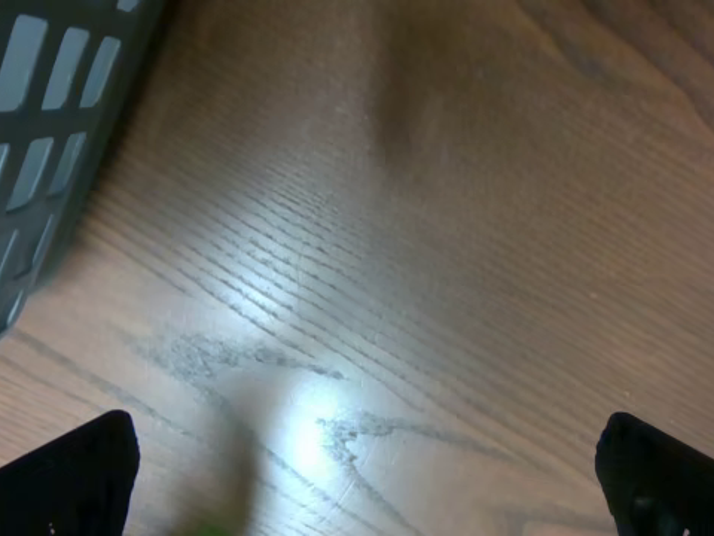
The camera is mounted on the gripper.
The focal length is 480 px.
**Question:** From this vantage point, how far off is pixel (579, 383)? Tell me briefly.
**Answer:** Somewhere near 9.8 inches.

**Question:** From this vantage point, how far off is pixel (2, 36)? Tell me briefly.
**Answer:** Somewhere near 4.4 inches.

**Question:** From this vantage point, how far off is pixel (51, 240)? Tell me briefly.
**Answer:** Somewhere near 8.0 inches.

**Question:** From this vantage point, how far off is pixel (449, 30)? Tell me briefly.
**Answer:** Somewhere near 8.1 inches.

**Question:** From this vantage point, how far off is pixel (689, 142)? Tell me briefly.
**Answer:** Somewhere near 8.4 inches.

**Question:** From this vantage point, how far off is pixel (189, 434)? Tell me briefly.
**Answer:** Somewhere near 10.7 inches.

**Question:** Estimate the true distance between pixel (579, 383) and pixel (449, 30). Tell me briefly.
**Answer:** Roughly 7.3 inches.

